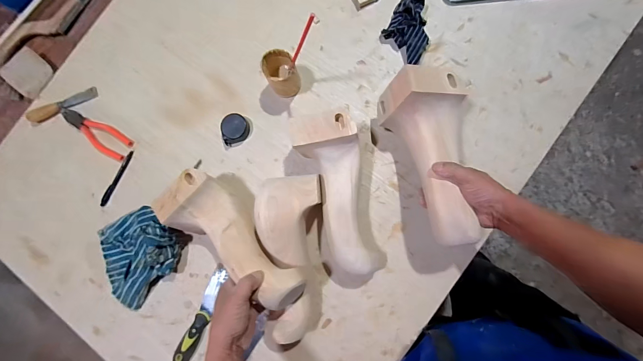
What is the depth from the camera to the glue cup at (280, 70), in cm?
60.7
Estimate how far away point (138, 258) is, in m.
0.58
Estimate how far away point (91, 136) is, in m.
0.68
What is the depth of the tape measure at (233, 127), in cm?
63.9
